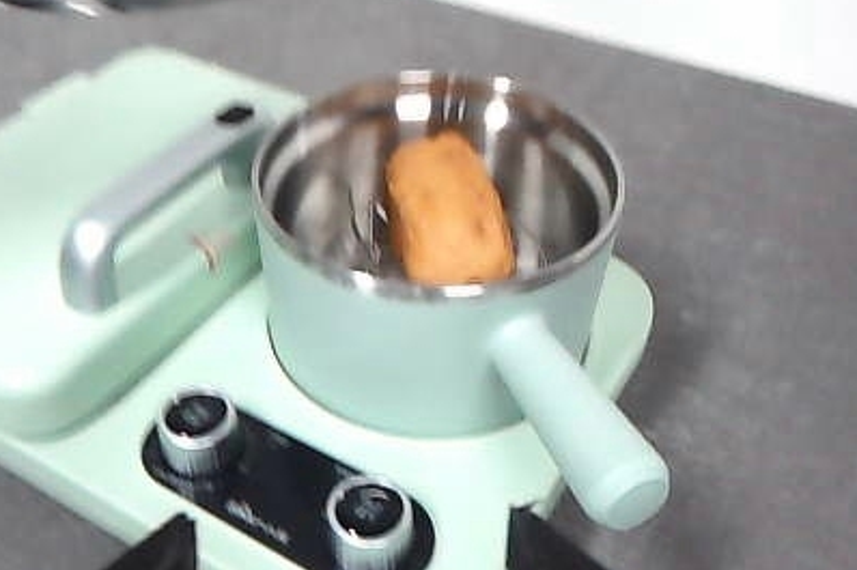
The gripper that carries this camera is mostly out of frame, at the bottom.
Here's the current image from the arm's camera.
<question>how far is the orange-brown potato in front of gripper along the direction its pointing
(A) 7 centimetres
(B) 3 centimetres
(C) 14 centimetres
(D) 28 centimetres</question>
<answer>D</answer>
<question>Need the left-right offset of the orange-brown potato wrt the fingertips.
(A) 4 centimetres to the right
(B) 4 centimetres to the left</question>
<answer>A</answer>
